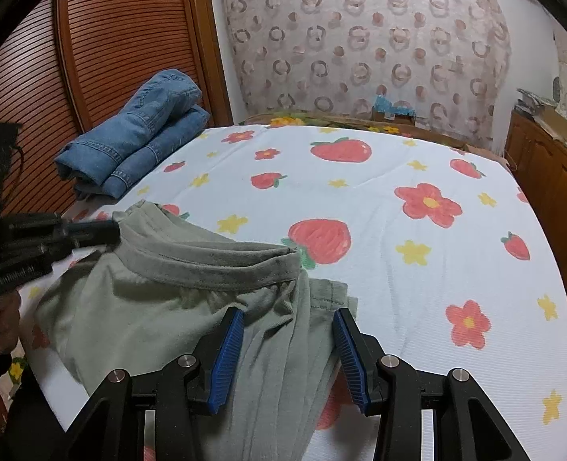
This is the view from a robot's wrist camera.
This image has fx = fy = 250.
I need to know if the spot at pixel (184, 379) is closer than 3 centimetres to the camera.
No
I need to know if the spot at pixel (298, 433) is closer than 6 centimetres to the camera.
No
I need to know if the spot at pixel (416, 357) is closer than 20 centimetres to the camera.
Yes
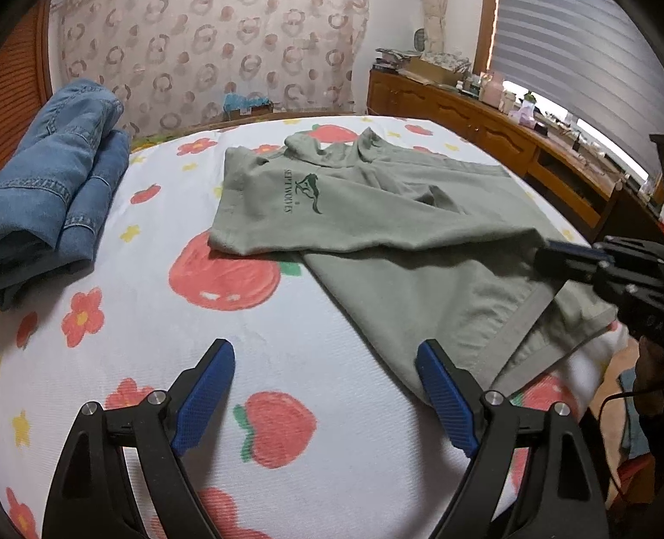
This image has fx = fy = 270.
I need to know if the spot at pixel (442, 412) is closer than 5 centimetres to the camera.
No
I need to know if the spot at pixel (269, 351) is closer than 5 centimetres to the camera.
No
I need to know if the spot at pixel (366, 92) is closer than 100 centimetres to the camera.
No
